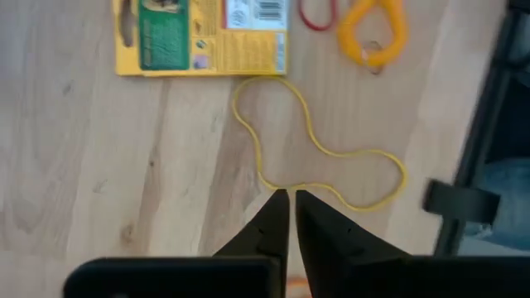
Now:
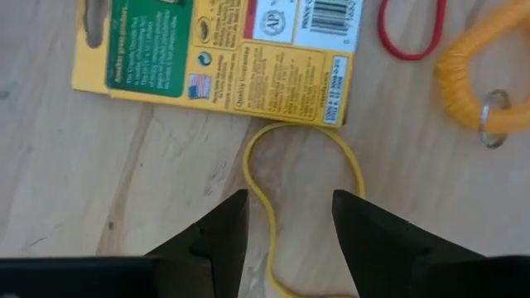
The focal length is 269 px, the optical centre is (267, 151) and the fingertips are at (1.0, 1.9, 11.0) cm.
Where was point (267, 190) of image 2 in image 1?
[250, 122]
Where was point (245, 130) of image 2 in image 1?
[230, 86]
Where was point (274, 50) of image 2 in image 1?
[240, 33]
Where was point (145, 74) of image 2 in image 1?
[165, 58]
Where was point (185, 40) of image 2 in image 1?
[186, 34]
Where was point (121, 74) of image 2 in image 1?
[150, 60]
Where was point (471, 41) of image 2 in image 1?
[353, 15]
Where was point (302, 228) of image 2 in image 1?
[276, 142]
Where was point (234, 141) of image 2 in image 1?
[224, 94]
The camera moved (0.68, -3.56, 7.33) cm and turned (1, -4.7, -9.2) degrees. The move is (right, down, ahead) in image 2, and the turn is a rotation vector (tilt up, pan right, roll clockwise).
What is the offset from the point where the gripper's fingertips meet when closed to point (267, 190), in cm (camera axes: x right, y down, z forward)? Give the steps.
In image 1: (250, 122)
Lens distortion: small
Corrected for the turn = (250, 122) rotated by (-1, 4.7, 9.2) degrees = (276, 126)
Parallax in y = 126 - 190 = -64 px
Pixels from centre = 126 - 151 = -25 px
Depth = (focal length × move down - pixels from centre × move ahead) / parallax = (269 × (-3.56) - (-25) × 7.33) / (-64) = (-957.64 - (-183.25)) / (-64) = -774.39 / (-64) = 12.1 cm
Right of the camera = (x - centre x) × depth / focal length = (267 - 267) × 12.1 / 269 = 0.0 cm
Down from the camera = (y - centre y) × depth / focal length = (190 - 151) × 12.1 / 269 = 1.8 cm
Offset = (right, down, depth) - fingertips = (0.0, 1.8, 12.1) - (1.0, 1.9, 11.0) = (-1.0, -0.1, 1.1) cm
Would the fingertips close on that exact spot? maybe
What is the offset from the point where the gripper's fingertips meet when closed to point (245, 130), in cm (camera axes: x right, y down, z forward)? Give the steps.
In image 1: (230, 86)
Lens distortion: small
Corrected for the turn = (230, 86) rotated by (-1, 4.7, 9.2) degrees = (263, 88)
Parallax in y = 88 - 130 = -42 px
Pixels from centre = 88 - 151 = -63 px
Depth = (focal length × move down - pixels from centre × move ahead) / parallax = (269 × (-3.56) - (-63) × 7.33) / (-42) = (-957.64 - (-461.79)) / (-42) = -495.85 / (-42) = 11.8 cm
Right of the camera = (x - centre x) × depth / focal length = (245 - 267) × 11.8 / 269 = -1.0 cm
Down from the camera = (y - centre y) × depth / focal length = (130 - 151) × 11.8 / 269 = -0.9 cm
Offset = (right, down, depth) - fingertips = (-1.0, -0.9, 11.8) - (1.0, 1.9, 11.0) = (-2.0, -2.8, 0.8) cm
Would the fingertips close on that exact spot? no
